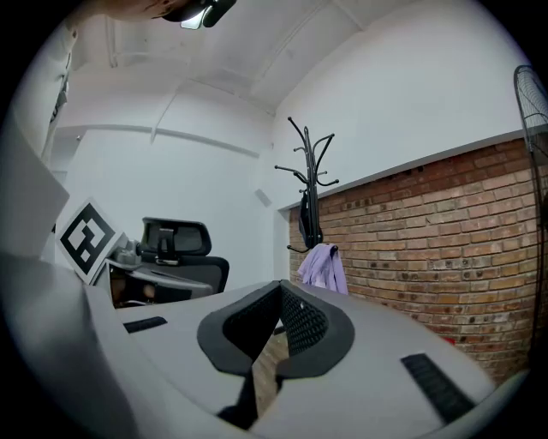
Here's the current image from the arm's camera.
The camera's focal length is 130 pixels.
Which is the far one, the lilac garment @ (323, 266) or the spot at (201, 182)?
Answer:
The spot at (201, 182).
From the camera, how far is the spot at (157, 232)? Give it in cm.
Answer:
38.6 cm.
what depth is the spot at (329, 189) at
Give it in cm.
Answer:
85.8 cm.
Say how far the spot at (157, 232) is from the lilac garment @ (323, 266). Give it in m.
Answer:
0.632 m.
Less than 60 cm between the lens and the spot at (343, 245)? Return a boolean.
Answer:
False
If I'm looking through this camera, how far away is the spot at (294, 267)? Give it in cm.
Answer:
128.0 cm.
